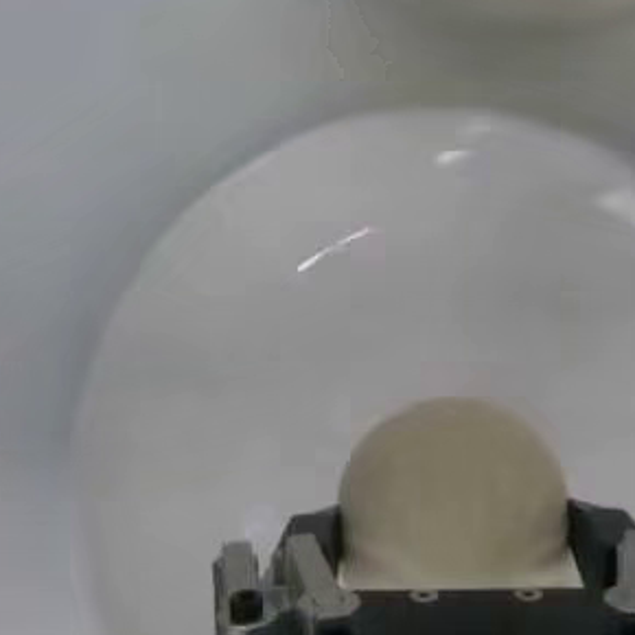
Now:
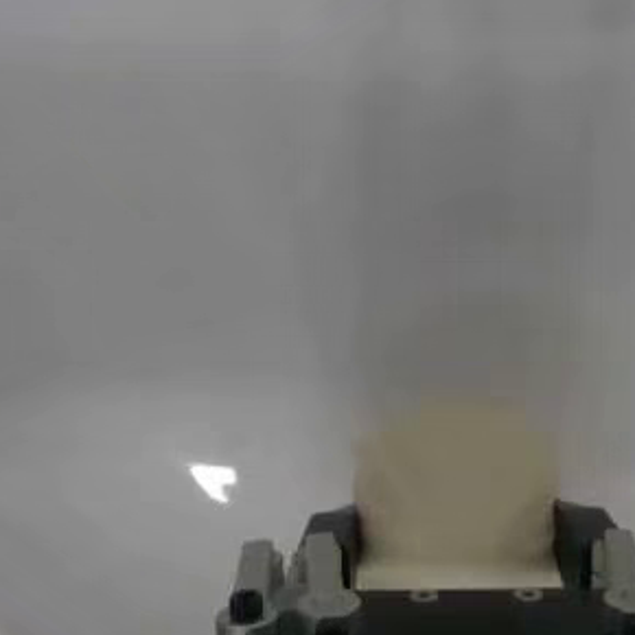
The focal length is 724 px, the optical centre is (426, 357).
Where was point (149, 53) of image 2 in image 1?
[298, 346]
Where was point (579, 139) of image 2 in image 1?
[593, 392]
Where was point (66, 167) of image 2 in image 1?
[240, 424]
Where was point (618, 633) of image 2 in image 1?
on the gripper
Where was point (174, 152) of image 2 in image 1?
[312, 410]
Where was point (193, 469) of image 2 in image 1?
hidden
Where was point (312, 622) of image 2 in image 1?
on the gripper
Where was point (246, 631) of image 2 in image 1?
on the gripper
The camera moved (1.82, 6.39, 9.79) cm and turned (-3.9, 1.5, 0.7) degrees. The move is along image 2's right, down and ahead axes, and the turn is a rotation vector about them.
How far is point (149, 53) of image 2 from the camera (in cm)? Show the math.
In image 1: (298, 346)
Lens distortion: small
Without the rotation = (298, 346) rotated by (3.9, -1.5, -0.7) degrees = (277, 298)
Shift in y = 298 - 53 = 245 px
Pixels from centre = 298 - 357 = -59 px
Depth = (focal length × move down - pixels from centre × move ahead) / shift = (724 × 6.39 - (-59) × 9.79) / 245 = (4626.36 - (-577.61)) / 245 = 5203.97 / 245 = 21.2 cm
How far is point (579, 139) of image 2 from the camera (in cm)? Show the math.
In image 1: (593, 392)
Lens distortion: small
Without the rotation = (593, 392) rotated by (3.9, -1.5, -0.7) degrees = (573, 341)
Shift in y = 341 - 139 = 202 px
Pixels from centre = 341 - 357 = -16 px
Depth = (focal length × move down - pixels from centre × move ahead) / shift = (724 × 6.39 - (-16) × 9.79) / 202 = (4626.36 - (-156.64)) / 202 = 4783 / 202 = 23.7 cm
